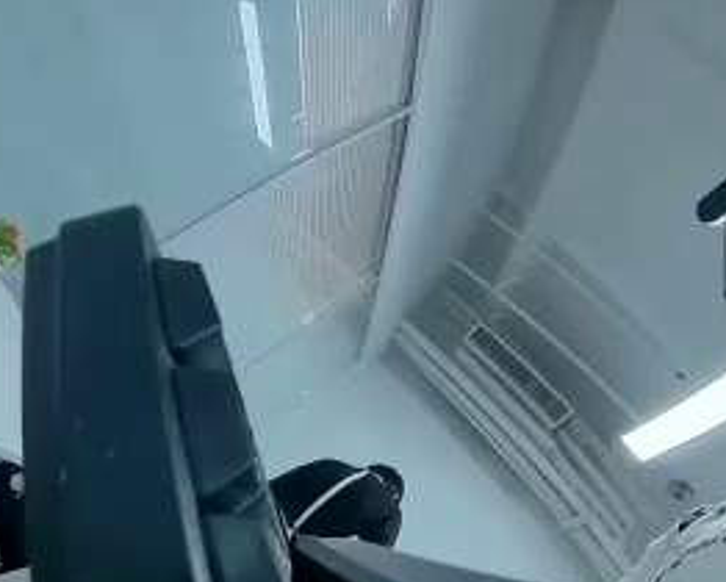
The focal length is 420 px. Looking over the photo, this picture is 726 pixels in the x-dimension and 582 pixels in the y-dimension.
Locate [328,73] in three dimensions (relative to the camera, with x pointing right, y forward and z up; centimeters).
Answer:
(-7.8, 124.6, 66.9)

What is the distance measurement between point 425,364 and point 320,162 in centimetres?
216.5

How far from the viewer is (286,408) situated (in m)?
2.975

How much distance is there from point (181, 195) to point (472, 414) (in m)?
2.615

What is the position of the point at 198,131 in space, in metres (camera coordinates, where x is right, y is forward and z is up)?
(-0.414, 1.029, 0.437)

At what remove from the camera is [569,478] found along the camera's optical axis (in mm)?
2807

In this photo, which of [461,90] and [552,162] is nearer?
[461,90]

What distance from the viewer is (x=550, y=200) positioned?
2.570 m

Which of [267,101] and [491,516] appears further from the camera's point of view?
[491,516]

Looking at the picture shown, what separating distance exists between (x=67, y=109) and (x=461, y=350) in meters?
2.852

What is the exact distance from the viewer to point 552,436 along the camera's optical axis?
2.910 metres

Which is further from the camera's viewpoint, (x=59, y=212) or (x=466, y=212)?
(x=466, y=212)

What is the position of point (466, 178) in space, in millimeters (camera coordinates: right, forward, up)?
(601, 2465, 635)

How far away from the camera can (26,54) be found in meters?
0.591

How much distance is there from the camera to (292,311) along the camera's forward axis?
6.715ft

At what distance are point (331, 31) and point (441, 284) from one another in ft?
8.308

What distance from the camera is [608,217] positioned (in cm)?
237.0

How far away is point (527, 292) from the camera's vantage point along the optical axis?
3077 millimetres

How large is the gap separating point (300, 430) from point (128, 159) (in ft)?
8.222

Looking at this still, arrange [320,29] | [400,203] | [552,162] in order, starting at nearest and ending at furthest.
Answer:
[320,29], [400,203], [552,162]

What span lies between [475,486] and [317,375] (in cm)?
151.3

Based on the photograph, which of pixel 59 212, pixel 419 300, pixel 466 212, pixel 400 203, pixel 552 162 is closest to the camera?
pixel 59 212

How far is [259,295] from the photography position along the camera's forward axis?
174.0cm
